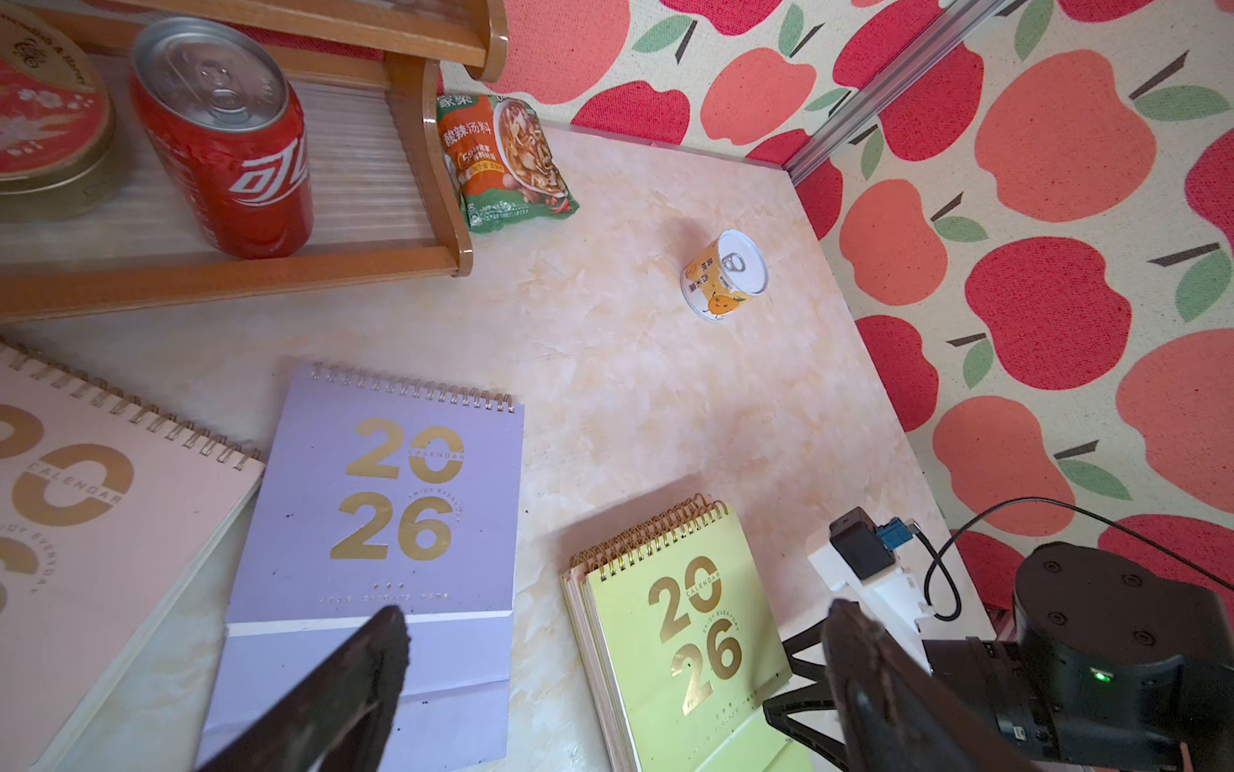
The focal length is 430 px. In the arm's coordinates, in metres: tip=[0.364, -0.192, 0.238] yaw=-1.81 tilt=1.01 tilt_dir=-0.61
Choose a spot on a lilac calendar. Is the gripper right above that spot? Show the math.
Lilac calendar: at (387, 500)
Going straight down, the gripper lands at: (436, 604)
Error right in the picture ≈ -0.038 m
Error up in the picture ≈ 0.056 m
Picture right, in the arm's axes = (cos(yaw), sin(yaw)) = (cos(-1.81), sin(-1.81)) = (-0.237, -0.972)
Picture up, in the arm's axes = (-sin(yaw), cos(yaw)) = (0.972, -0.237)
Move = error right × picture right + error up × picture up = -0.038 × (-0.237, -0.972) + 0.056 × (0.972, -0.237) = (0.063, 0.024) m
Goal = tip + move = (0.364, -0.192) + (0.063, 0.024) = (0.427, -0.168) m
Length of the move = √(0.063² + 0.024²) = 0.067 m
Lined up (within 0.02 m)? 0.067 ≥ 0.02, so no
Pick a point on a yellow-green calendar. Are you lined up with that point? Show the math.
Yellow-green calendar: at (670, 615)
Going straight down, the gripper lands at: (436, 604)
Error right in the picture ≈ 0.149 m
Error up in the picture ≈ -0.008 m
Picture right, in the arm's axes = (cos(yaw), sin(yaw)) = (cos(-1.81), sin(-1.81)) = (-0.237, -0.972)
Picture up, in the arm's axes = (-sin(yaw), cos(yaw)) = (0.972, -0.237)
Move = error right × picture right + error up × picture up = 0.149 × (-0.237, -0.972) + (-0.008) × (0.972, -0.237) = (-0.043, -0.143) m
Goal = tip + move = (0.364, -0.192) + (-0.043, -0.143) = (0.321, -0.335) m
Length of the move = √((-0.043)² + (-0.143)²) = 0.149 m
Lined up (within 0.02 m)? 0.149 ≥ 0.02, so no
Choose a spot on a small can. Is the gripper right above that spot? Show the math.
Small can: at (220, 114)
Going straight down, the gripper lands at: (436, 604)
Error right in the picture ≈ -0.142 m
Error up in the picture ≈ 0.189 m
Picture right, in the arm's axes = (cos(yaw), sin(yaw)) = (cos(-1.81), sin(-1.81)) = (-0.237, -0.972)
Picture up, in the arm's axes = (-sin(yaw), cos(yaw)) = (0.972, -0.237)
Move = error right × picture right + error up × picture up = -0.142 × (-0.237, -0.972) + 0.189 × (0.972, -0.237) = (0.217, 0.093) m
Goal = tip + move = (0.364, -0.192) + (0.217, 0.093) = (0.581, -0.099) m
Length of the move = √(0.217² + 0.093²) = 0.236 m
Lined up (within 0.02 m)? 0.236 ≥ 0.02, so no
